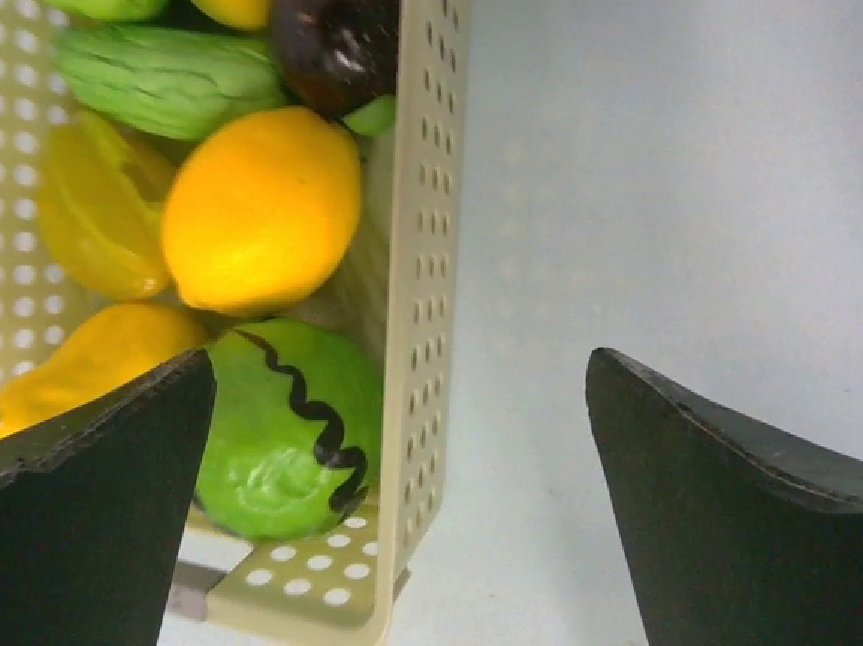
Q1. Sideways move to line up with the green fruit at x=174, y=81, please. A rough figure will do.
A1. Roughly 9 centimeters left.

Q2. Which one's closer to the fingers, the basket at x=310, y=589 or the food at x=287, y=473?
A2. The food.

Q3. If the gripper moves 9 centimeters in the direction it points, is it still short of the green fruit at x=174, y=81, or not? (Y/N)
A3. Y

